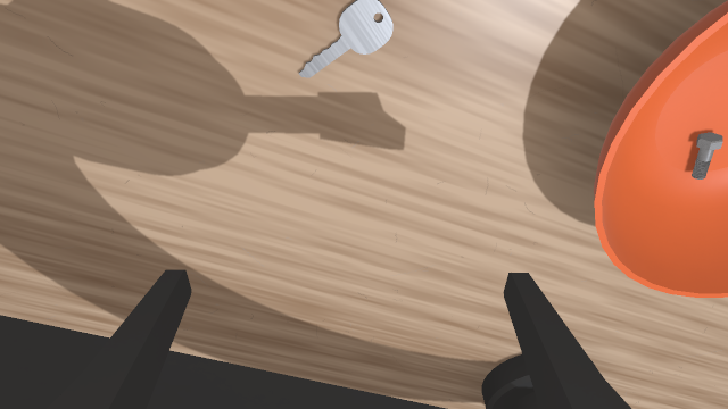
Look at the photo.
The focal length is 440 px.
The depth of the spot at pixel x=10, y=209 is 0.241 meters.
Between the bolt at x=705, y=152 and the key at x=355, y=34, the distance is 0.177 meters.
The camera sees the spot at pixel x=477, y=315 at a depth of 0.299 meters.
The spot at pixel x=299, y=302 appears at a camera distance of 0.289 meters.
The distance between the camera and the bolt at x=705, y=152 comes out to 0.212 meters.
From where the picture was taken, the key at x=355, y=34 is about 0.185 meters away.
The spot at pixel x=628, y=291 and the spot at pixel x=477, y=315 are 0.098 meters apart.
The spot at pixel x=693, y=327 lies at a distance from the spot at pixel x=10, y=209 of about 0.441 meters.
